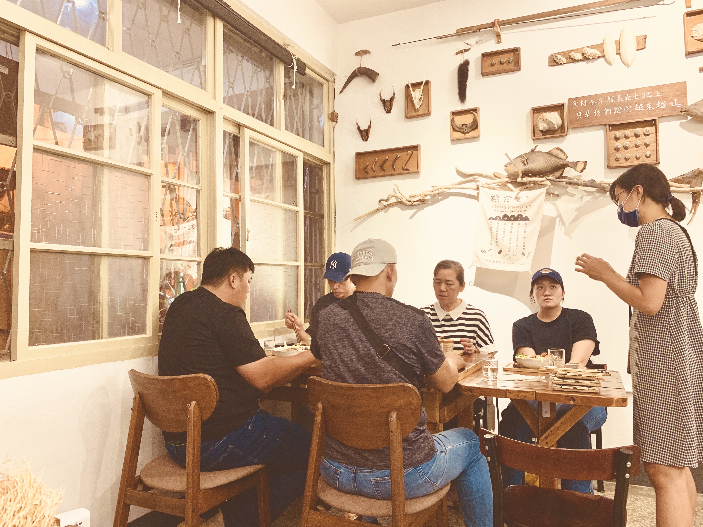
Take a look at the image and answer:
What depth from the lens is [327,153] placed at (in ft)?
13.7

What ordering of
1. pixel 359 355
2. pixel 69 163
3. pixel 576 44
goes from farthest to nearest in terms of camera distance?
pixel 576 44 → pixel 69 163 → pixel 359 355

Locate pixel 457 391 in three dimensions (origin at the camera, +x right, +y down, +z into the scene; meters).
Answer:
(0.45, 0.54, 2.03)

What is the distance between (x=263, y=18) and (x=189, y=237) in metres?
1.65

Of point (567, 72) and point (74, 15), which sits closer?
point (74, 15)

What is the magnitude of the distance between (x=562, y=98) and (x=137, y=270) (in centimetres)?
307

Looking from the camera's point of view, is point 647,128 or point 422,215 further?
point 422,215

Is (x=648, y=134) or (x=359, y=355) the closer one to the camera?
(x=359, y=355)

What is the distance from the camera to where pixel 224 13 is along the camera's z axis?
2.90 metres

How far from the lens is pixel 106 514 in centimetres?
211

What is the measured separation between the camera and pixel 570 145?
11.3ft

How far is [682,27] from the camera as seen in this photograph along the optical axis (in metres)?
3.18

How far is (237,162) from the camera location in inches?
125

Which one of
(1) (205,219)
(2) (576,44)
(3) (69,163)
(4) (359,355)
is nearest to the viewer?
(4) (359,355)

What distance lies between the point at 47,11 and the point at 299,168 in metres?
1.99

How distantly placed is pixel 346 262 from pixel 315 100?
5.45 ft

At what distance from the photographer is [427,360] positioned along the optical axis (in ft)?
5.35

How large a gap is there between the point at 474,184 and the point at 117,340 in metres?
2.70

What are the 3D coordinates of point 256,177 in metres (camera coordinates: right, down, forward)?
(-0.66, -0.60, 3.34)

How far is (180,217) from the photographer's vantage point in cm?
272

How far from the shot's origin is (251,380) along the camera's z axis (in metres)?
2.00

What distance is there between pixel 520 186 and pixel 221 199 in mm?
2136

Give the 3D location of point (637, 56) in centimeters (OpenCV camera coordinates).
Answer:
(195, -141, 329)
